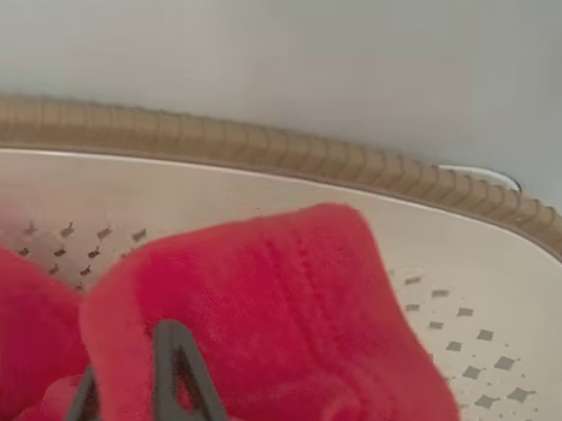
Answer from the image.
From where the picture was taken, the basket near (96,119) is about 7 inches away.
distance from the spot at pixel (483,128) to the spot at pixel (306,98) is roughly 3 inches
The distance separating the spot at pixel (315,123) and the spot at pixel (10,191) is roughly 4 inches.
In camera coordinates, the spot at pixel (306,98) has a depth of 8 inches.
